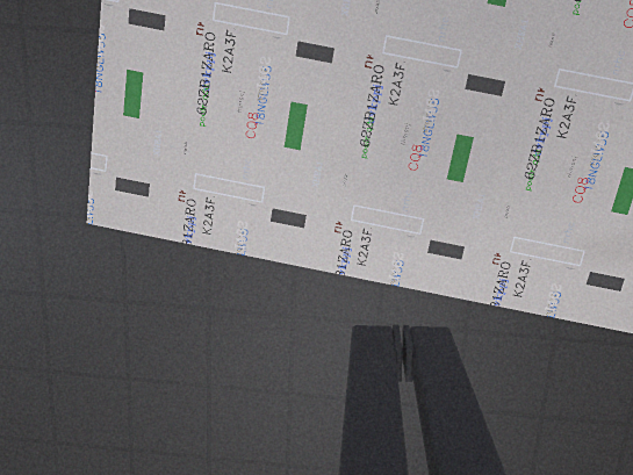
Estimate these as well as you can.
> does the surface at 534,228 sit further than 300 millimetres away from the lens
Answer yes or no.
no
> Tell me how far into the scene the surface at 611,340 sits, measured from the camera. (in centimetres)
Looks like 21.1 centimetres.
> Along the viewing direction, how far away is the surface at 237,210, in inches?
Roughly 8.7 inches.
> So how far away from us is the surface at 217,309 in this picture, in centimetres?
About 23.5 centimetres.
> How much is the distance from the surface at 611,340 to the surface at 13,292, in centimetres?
Just about 26.8 centimetres.
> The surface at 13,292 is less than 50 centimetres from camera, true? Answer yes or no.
yes
